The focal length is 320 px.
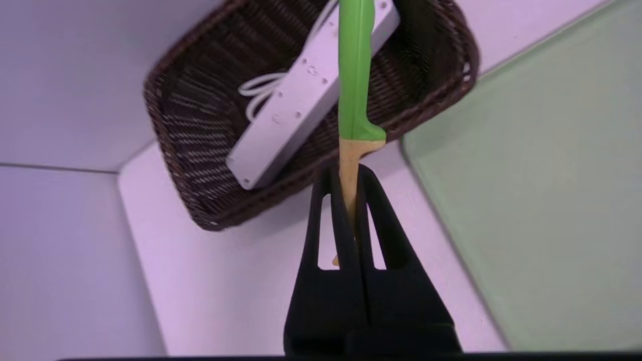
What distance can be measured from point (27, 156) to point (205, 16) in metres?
0.307

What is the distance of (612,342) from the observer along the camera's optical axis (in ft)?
0.866

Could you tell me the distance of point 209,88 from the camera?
1.269ft

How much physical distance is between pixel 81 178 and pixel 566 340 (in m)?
0.619

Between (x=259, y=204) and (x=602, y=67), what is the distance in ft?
1.061

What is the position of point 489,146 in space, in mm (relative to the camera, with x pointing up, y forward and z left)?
(35, 309, -163)

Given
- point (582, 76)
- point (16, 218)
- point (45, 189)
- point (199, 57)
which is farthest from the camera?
point (45, 189)

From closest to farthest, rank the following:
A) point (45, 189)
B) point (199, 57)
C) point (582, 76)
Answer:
point (582, 76)
point (199, 57)
point (45, 189)

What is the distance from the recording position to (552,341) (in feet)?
0.918

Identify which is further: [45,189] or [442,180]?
[45,189]

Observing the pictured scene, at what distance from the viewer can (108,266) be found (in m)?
0.463

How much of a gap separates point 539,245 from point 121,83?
46.8 cm

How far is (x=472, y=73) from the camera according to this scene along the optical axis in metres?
0.227

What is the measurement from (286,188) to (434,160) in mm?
155

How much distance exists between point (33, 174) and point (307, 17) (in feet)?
1.348

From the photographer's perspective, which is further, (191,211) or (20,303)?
(20,303)

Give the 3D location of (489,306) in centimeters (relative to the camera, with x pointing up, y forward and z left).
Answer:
(-11.6, 30.1, -15.9)

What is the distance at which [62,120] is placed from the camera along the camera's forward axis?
1.264 ft

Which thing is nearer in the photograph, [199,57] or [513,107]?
[513,107]

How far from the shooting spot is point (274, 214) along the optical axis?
0.403 meters

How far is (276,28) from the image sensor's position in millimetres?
342

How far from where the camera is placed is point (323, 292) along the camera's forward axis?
0.251ft

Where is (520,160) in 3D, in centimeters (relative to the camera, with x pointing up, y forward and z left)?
(2.1, 29.8, -18.6)
